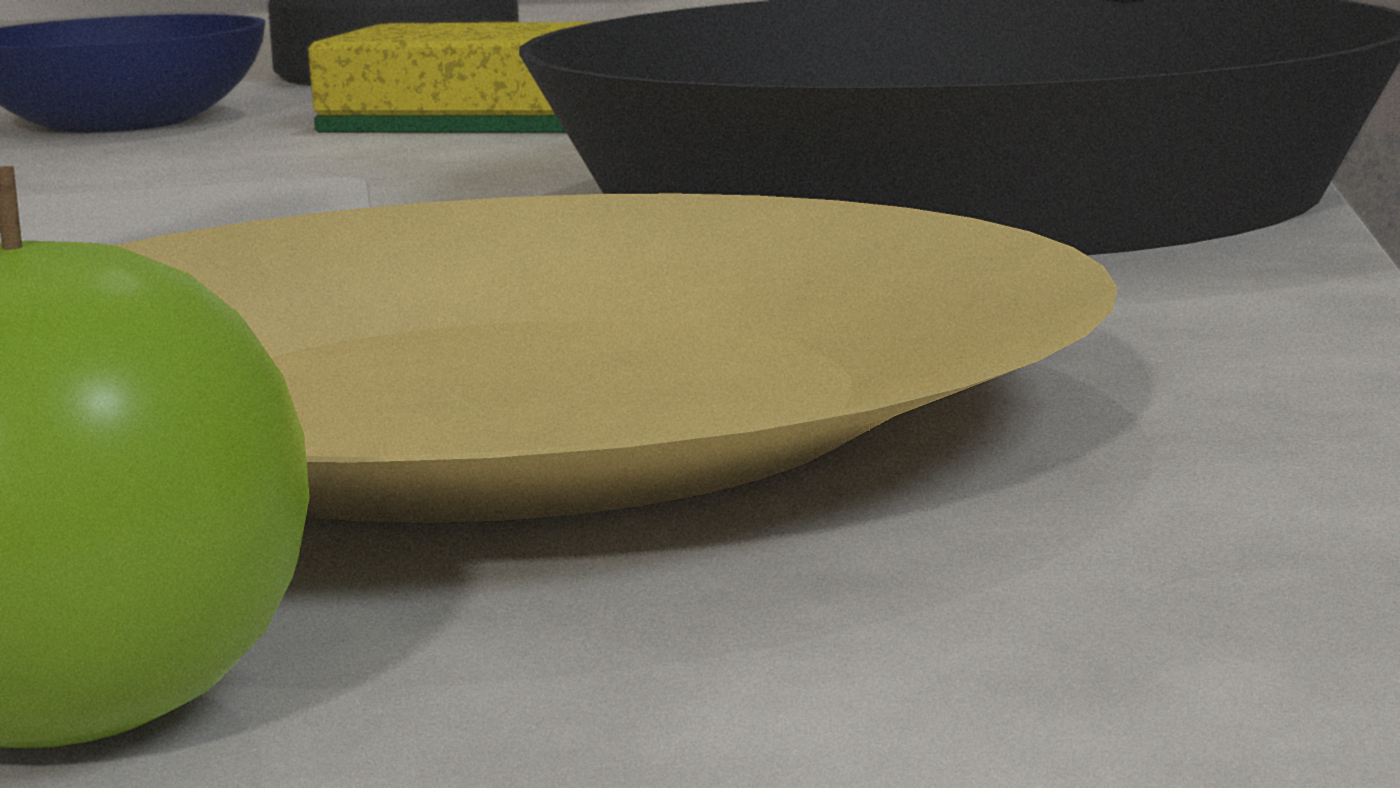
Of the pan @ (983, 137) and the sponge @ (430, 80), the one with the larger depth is the sponge.
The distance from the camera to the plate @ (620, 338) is 51.8 cm.
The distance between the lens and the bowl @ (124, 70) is 86.5 cm.
